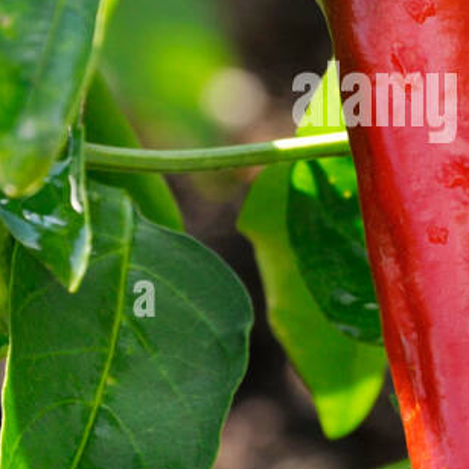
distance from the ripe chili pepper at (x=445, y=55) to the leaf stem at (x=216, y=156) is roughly 45 mm
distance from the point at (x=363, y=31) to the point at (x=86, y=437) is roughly 68 mm
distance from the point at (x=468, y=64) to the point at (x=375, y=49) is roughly 13 mm
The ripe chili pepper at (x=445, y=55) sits 407 mm from the camera.
